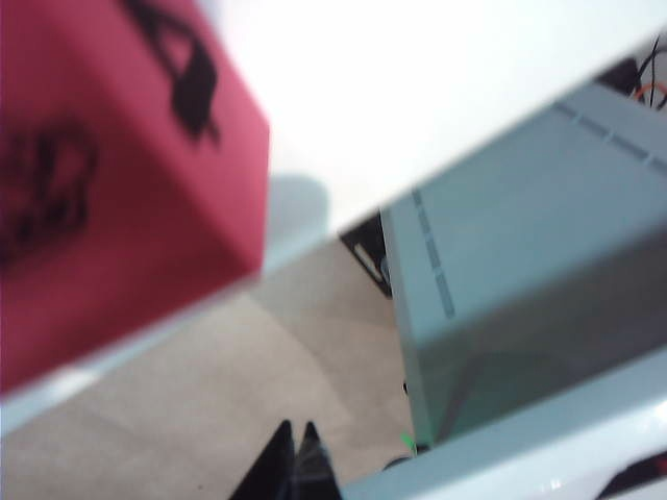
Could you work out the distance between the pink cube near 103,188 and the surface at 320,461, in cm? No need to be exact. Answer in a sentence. The segment joining the pink cube near 103,188 and the surface at 320,461 has a length of 6cm.
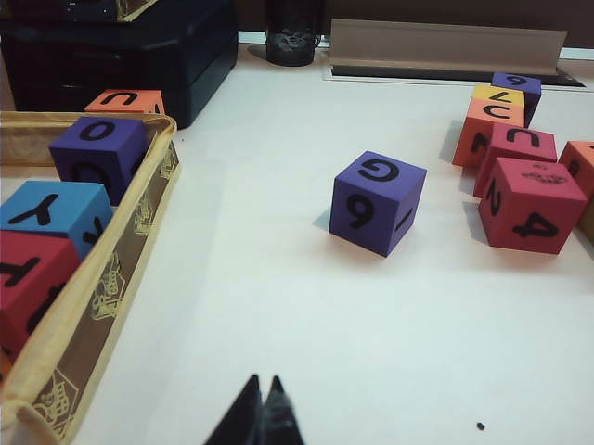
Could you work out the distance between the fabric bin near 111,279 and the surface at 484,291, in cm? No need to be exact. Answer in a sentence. The segment joining the fabric bin near 111,279 and the surface at 484,291 has a length of 23cm.
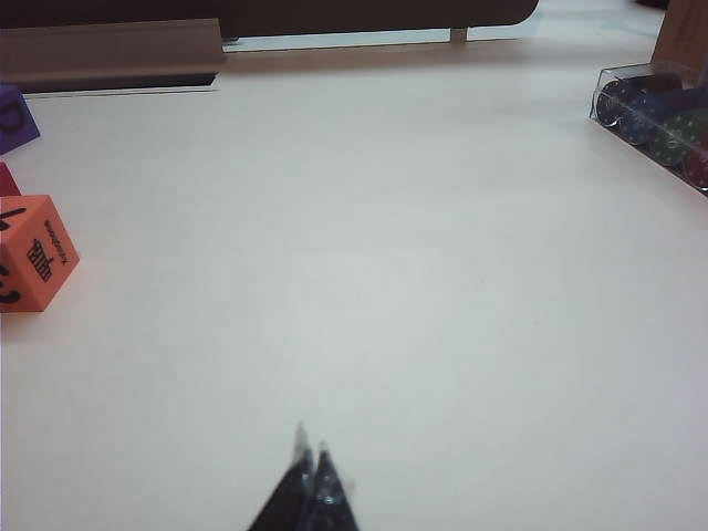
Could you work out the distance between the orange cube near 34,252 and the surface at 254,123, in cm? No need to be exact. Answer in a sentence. The segment joining the orange cube near 34,252 and the surface at 254,123 has a length of 27cm.
